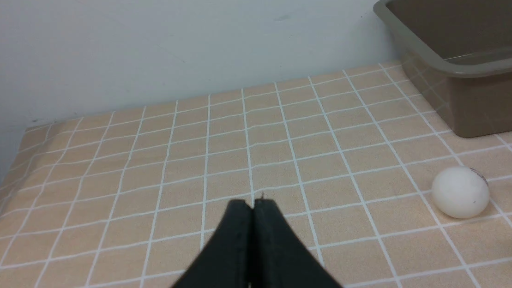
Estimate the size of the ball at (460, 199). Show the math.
Actual size ≈ 4.0 cm
Opposite edges: (457, 166), (463, 218)
Size in pixels = √((463 - 457)² + (218 - 166)²) = 52 px
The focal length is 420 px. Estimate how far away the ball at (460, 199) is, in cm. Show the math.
Depth = focal length · actual size / size in pixels = 420 · 4.0 / 52 = 32.3 cm
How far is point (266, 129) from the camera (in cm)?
50.5
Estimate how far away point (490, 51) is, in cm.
54.8
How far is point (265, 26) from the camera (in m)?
0.569
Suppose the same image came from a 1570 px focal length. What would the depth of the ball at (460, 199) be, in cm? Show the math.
Depth = focal length · actual size / size in pixels = 1570 · 4.0 / 52 = 120.8 cm
